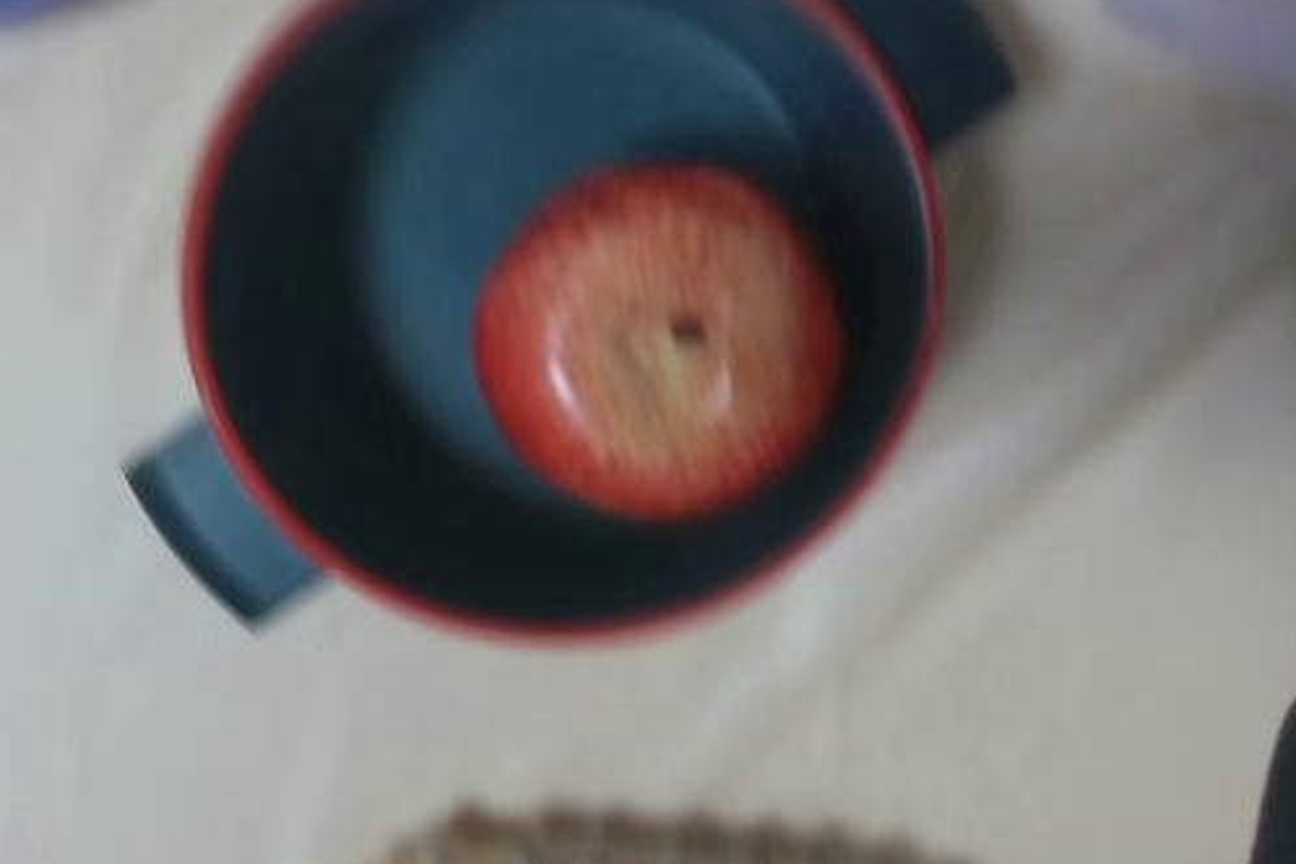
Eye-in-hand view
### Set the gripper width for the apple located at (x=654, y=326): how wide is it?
Somewhere near 0.071 meters.

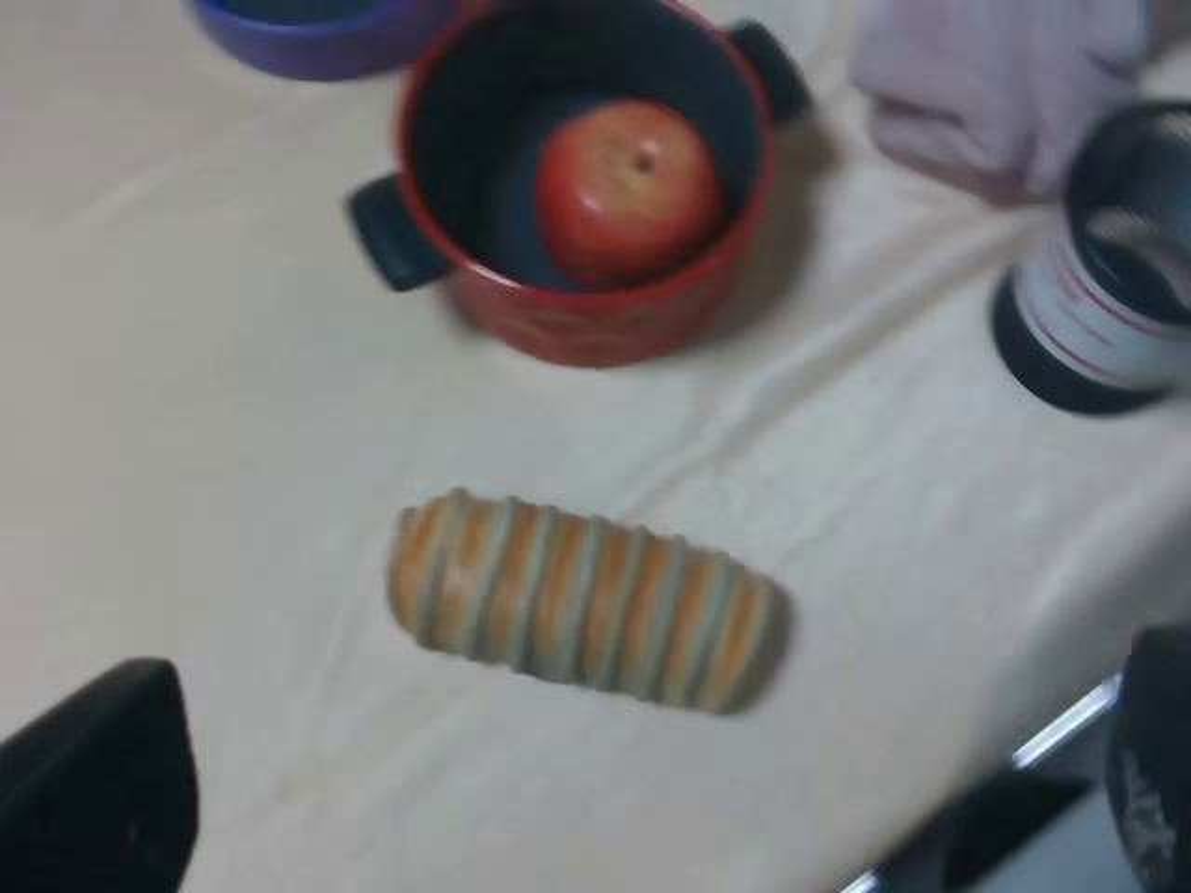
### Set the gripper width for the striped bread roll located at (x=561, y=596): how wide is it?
Somewhere near 0.062 meters.

